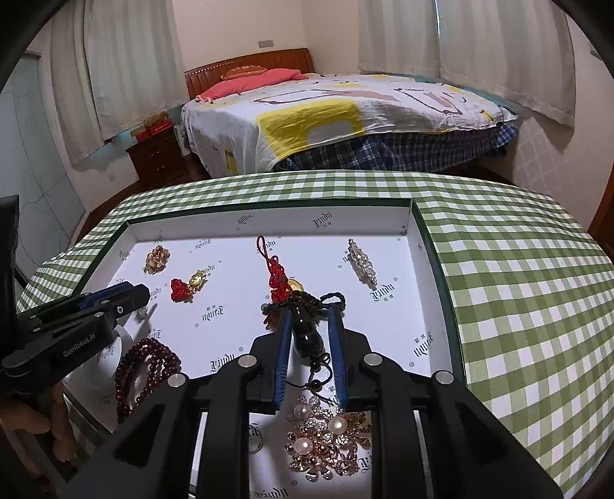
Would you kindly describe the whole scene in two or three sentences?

A black gripper with blue-tipped fingers reaches over a white, dark-edged tray holding several pieces of jewellery and ornaments. The tray rests on a green and white checked tablecloth. Behind it is a bedroom with a bed, a wooden headboard, a dark wooden bedside cabinet and pale curtains.

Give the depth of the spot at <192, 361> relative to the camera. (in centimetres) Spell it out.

thirteen centimetres

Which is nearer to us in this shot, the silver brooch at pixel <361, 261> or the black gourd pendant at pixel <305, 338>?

the black gourd pendant

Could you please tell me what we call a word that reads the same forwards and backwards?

A palindrome.

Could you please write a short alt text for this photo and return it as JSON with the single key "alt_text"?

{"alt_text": "A black gripper reaches over a shallow white tray of jewellery on a checked tablecloth, with a bed in the background."}

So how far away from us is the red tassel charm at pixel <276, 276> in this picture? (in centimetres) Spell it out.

sixteen centimetres

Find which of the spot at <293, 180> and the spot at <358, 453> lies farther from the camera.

the spot at <293, 180>

